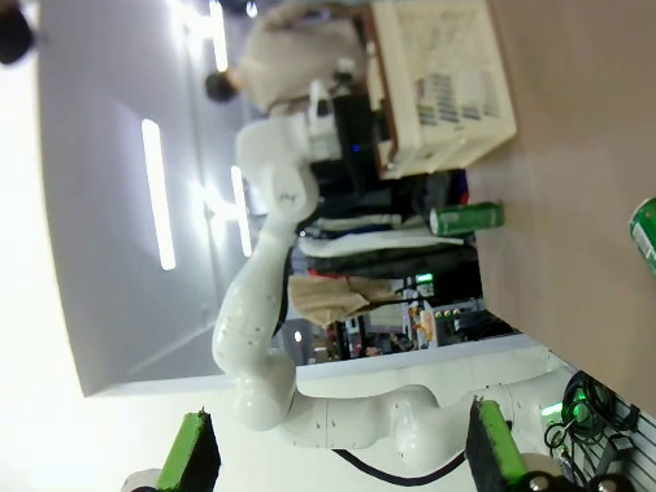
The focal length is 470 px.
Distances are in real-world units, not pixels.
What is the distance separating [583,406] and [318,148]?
2.212ft

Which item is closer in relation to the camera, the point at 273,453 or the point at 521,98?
the point at 521,98

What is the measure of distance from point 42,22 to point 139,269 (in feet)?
4.93

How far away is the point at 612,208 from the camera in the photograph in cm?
45.3

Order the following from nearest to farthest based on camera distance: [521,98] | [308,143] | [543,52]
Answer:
1. [543,52]
2. [521,98]
3. [308,143]

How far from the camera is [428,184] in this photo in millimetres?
1872

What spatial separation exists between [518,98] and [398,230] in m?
1.26

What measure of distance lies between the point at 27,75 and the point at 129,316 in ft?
4.42

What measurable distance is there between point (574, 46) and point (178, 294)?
2.92m

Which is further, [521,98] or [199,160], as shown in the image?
[199,160]

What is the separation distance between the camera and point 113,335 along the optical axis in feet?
7.03

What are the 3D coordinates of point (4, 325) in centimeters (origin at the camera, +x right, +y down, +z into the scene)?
(-149.9, 35.3, 181.1)

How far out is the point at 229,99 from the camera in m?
2.38

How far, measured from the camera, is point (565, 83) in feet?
1.67

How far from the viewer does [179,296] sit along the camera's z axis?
120.06 inches

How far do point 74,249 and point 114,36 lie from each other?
5.517 feet

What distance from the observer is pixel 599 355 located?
51.4 centimetres

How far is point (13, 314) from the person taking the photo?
5.921 ft

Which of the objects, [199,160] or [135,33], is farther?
[199,160]

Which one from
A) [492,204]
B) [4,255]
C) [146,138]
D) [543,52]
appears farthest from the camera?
[146,138]

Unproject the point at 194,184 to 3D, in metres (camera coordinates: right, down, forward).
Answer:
(-1.118, -0.516, 3.832)

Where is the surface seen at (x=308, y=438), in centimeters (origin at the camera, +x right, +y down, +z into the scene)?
(-3.8, 37.5, 87.1)

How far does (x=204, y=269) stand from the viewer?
3609mm
